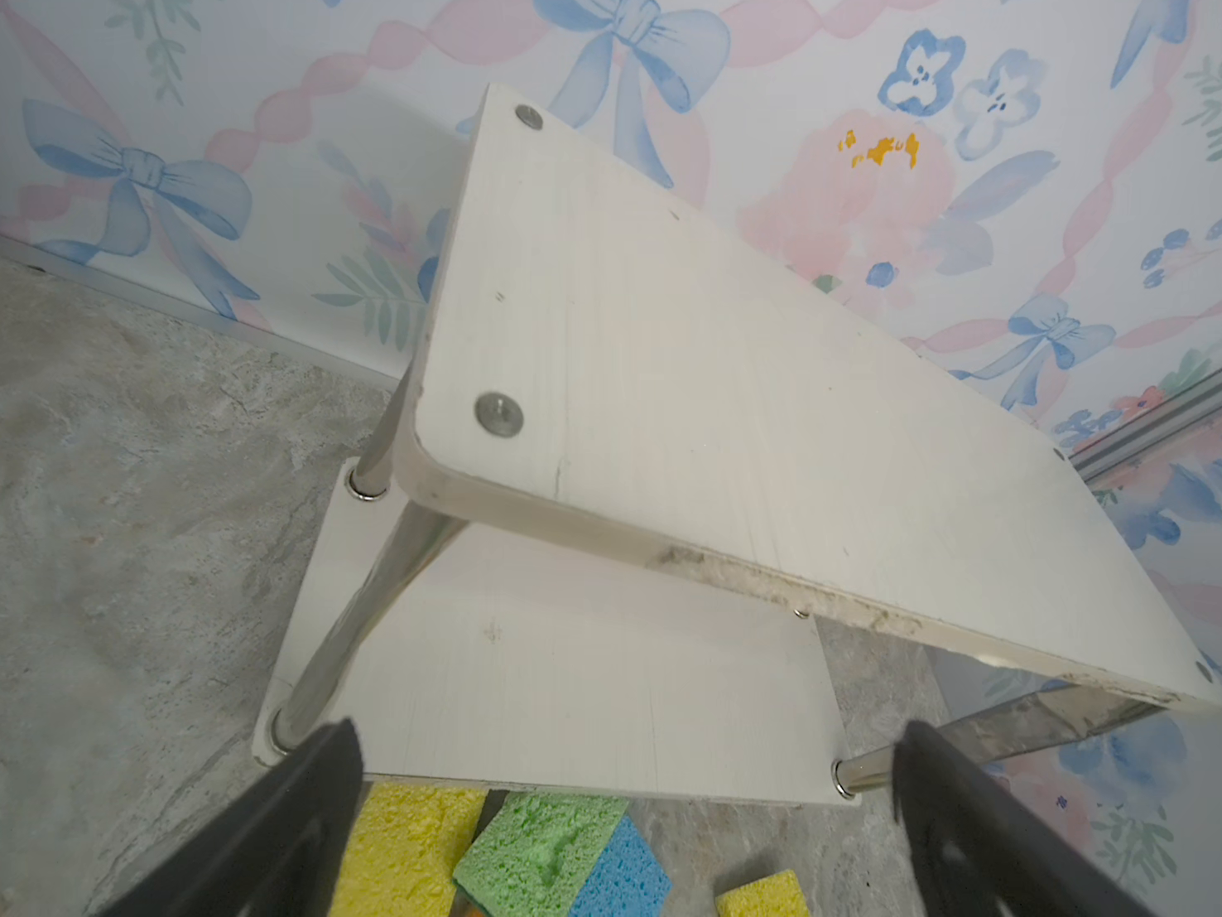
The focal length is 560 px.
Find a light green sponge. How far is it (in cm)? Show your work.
Location: (524, 870)
Edges: (492, 821), (588, 876)
Span in the image = sqrt((588 - 492)^2 + (876 - 821)^2) = 111 px
Actual span ≈ 7.1 cm
Distance from the camera = focal length * actual span / span in the image = 560 * 7.1 / 111 = 35.8 cm
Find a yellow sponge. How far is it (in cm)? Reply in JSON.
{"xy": [408, 846], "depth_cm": 35.2}
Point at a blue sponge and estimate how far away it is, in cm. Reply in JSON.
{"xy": [629, 884], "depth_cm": 40.6}
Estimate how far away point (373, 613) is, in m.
0.195
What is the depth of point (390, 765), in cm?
32.8
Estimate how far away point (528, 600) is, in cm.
43.9
